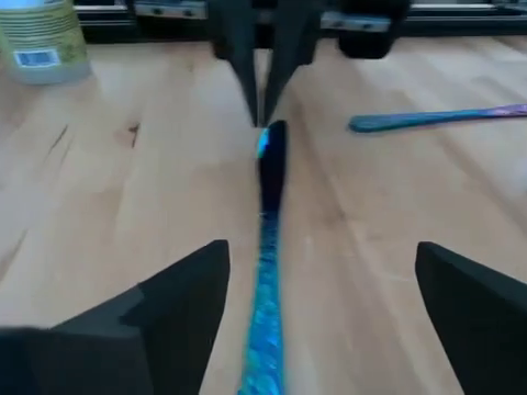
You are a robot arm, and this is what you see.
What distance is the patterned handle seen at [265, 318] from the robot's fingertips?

5.9 cm.

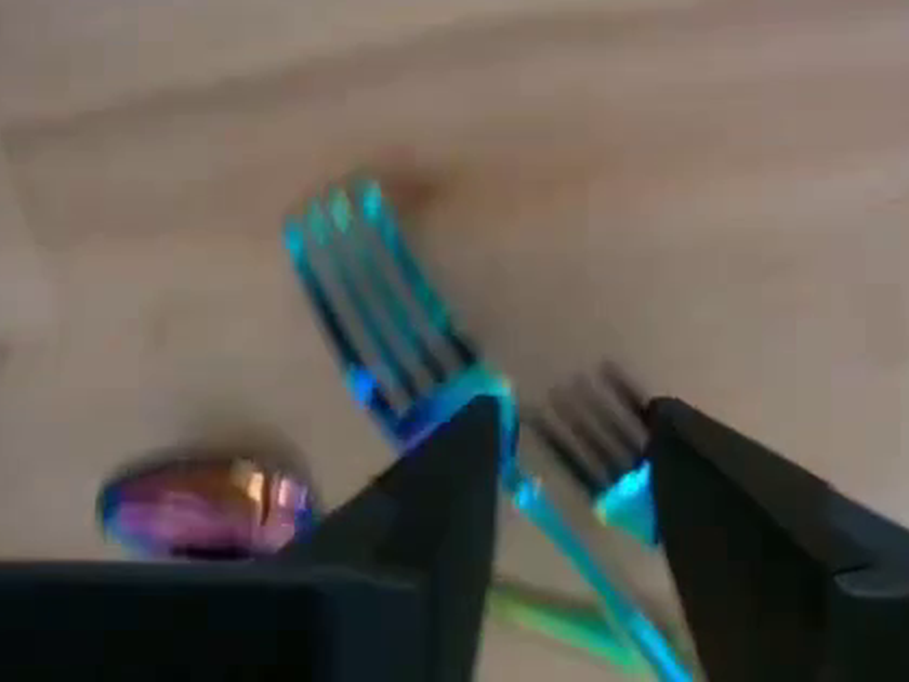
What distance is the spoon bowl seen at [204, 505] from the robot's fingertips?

9.3 cm.

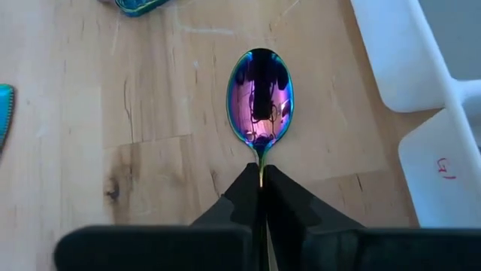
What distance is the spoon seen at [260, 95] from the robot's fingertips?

3.6 cm.

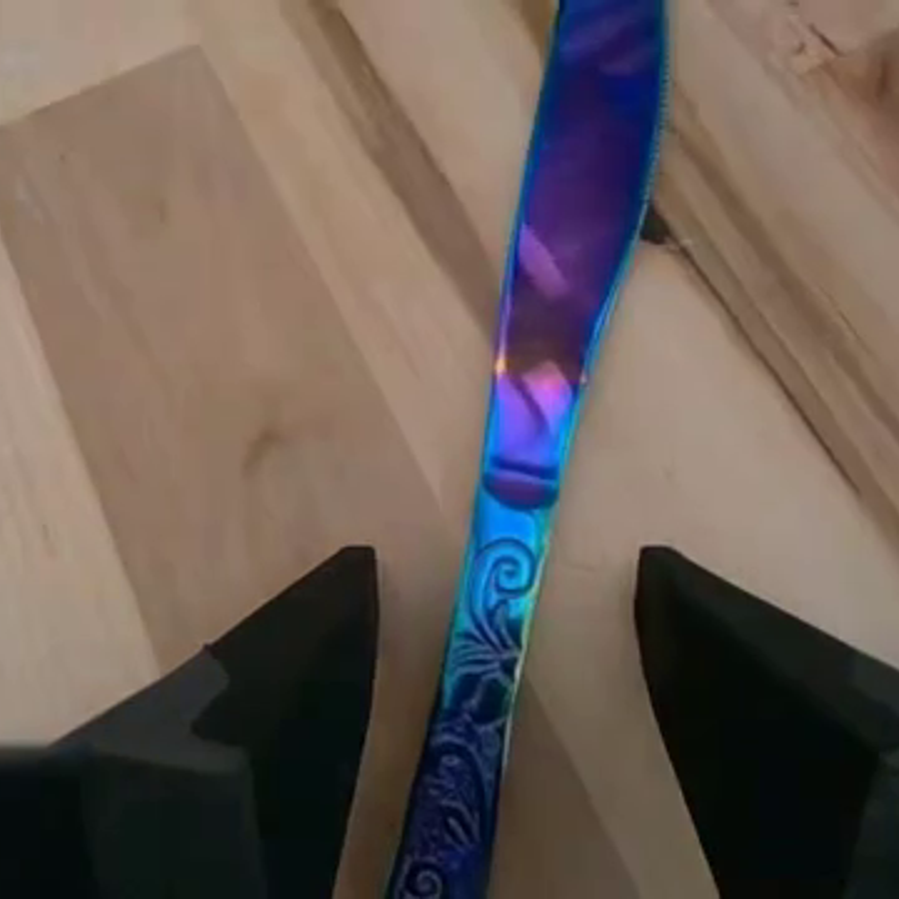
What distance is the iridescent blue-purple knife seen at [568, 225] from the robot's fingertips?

5.4 cm.

